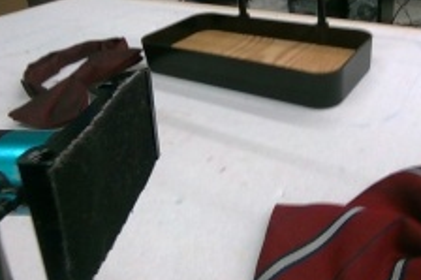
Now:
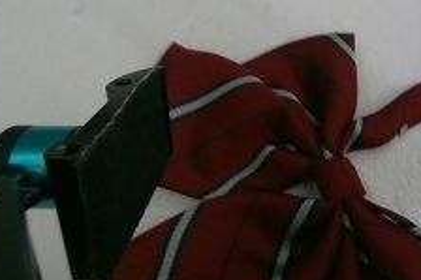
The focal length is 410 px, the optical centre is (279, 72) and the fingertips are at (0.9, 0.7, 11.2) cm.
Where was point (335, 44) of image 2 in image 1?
[413, 174]
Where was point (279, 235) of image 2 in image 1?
out of view
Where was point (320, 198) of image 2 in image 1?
out of view
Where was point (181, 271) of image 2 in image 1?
out of view
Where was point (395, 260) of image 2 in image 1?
out of view
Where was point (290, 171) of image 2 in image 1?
out of view
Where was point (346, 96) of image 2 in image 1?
out of view
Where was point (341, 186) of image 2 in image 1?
out of view
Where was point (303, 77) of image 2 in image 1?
[402, 200]
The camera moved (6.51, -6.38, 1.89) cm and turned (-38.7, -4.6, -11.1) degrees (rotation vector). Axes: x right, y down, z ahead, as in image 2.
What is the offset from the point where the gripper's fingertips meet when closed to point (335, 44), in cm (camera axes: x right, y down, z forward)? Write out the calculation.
Same point in image 1: (413, 174)
Lens distortion: small
Without the rotation = (413, 174) rotated by (38.7, 4.6, 11.1) degrees = (463, -85)
Shift in y = -85 − 44 = -129 px
Pixels from centre = -85 − 72 = -157 px
Depth = (focal length × move down − pixels from centre × move ahead) ÷ shift = (410 × (-6.38) − (-157) × 1.89) ÷ (-129) = (-2615.8 − (-296.73)) ÷ (-129) = -2319.07 ÷ (-129) = 18.0 cm
Right of the camera = (x − centre x) × depth ÷ focal length = (335 − 279) × 18.0 ÷ 410 = 2.5 cm
Down from the camera = (y − centre y) × depth ÷ focal length = (44 − 72) × 18.0 ÷ 410 = -1.2 cm
From the fingertips = (right, down, depth) − fingertips = (2.5, -1.2, 18.0) − (0.9, 0.7, 11.2) = (1.6, -1.9, 6.8) cm
If I closed now, would that point be between the fingertips? no
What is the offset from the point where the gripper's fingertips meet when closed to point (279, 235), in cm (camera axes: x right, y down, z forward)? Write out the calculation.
Same point in image 1: out of view, so can't triangulate
Depth by eye ≈ 14.8 cm
Right of the camera = (x − centre x) × depth ÷ focal length = (279 − 279) × 14.8 ÷ 410 = 0.0 cm
Down from the camera = (y − centre y) × depth ÷ focal length = (235 − 72) × 14.8 ÷ 410 = 5.9 cm
From the fingertips = (right, down, depth) − fingertips = (0.0, 5.9, 14.8) − (0.9, 0.7, 11.2) = (-0.9, 5.2, 3.6) cm
If I closed now, would that point be between the fingertips? no
